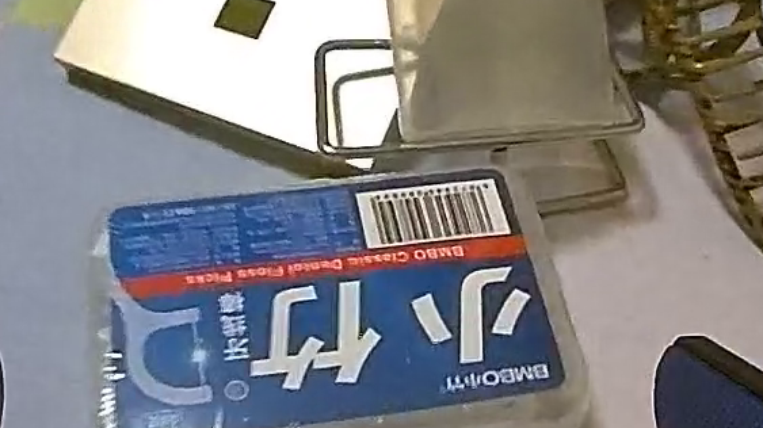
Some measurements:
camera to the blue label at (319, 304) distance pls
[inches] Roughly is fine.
The depth is 7 in.
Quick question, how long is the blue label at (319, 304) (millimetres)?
About 76 mm.
